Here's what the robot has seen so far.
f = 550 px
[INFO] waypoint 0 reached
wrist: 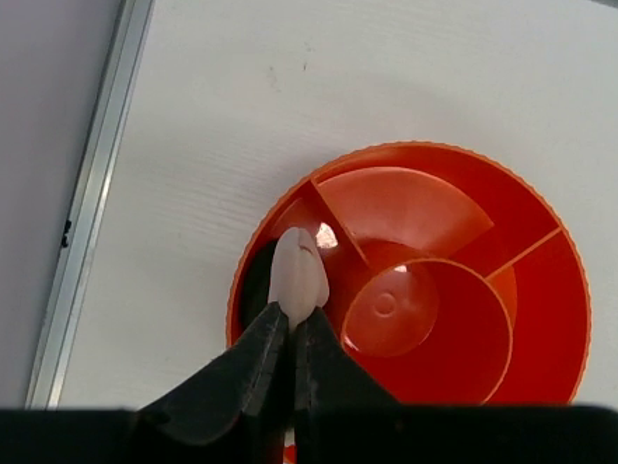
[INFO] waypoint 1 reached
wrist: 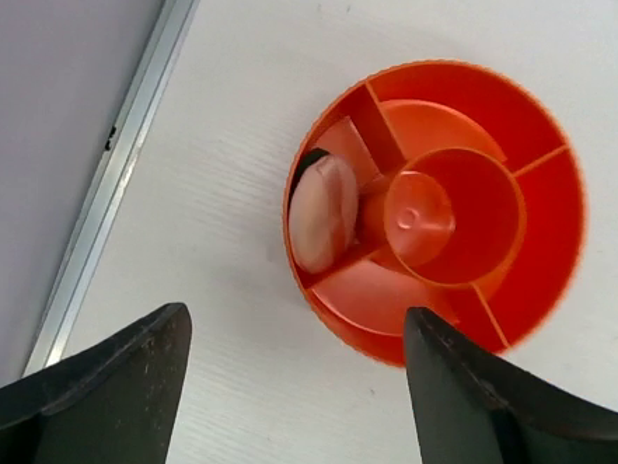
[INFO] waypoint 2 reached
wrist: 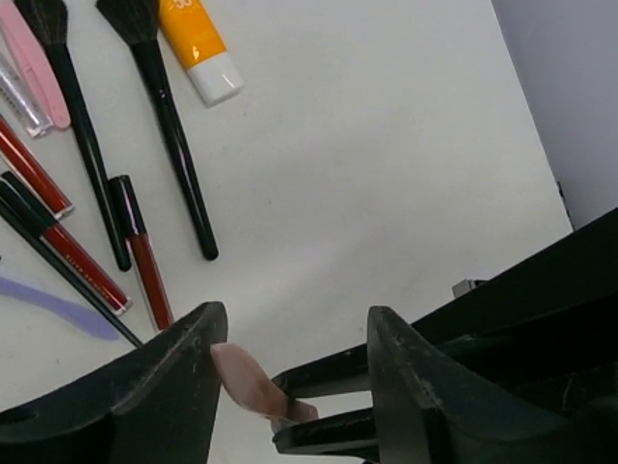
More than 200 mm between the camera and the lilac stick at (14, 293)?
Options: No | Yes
Yes
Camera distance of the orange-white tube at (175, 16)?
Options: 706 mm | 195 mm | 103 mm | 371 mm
371 mm
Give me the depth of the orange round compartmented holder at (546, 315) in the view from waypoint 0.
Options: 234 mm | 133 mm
234 mm
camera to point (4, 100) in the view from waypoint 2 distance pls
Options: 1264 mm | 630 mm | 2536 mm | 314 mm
314 mm
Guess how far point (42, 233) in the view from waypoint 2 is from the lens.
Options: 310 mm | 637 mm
310 mm
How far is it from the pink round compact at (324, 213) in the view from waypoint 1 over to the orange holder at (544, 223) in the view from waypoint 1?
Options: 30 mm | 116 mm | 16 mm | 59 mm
116 mm
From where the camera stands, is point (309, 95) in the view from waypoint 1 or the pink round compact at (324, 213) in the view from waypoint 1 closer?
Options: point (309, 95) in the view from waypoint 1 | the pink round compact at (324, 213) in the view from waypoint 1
the pink round compact at (324, 213) in the view from waypoint 1
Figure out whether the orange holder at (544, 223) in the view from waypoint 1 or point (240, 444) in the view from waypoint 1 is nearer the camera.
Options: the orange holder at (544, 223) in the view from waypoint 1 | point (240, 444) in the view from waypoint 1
the orange holder at (544, 223) in the view from waypoint 1
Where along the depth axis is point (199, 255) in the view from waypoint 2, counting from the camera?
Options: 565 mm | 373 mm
373 mm
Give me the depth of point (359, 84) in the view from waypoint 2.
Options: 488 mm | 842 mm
488 mm
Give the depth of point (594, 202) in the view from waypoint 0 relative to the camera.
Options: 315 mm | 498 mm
315 mm
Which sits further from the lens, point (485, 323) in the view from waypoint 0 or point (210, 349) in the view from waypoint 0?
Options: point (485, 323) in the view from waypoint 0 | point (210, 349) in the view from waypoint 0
point (210, 349) in the view from waypoint 0
